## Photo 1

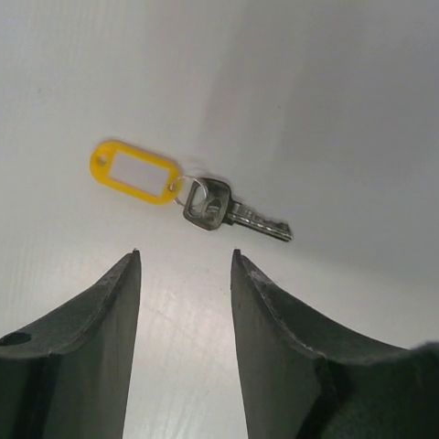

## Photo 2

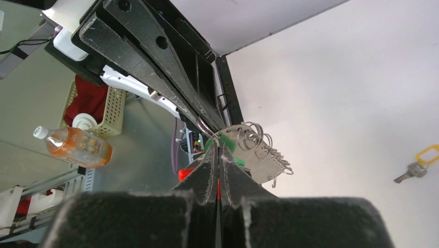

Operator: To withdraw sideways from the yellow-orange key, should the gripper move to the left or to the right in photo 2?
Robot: Left.
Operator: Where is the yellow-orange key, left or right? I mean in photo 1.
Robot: Left.
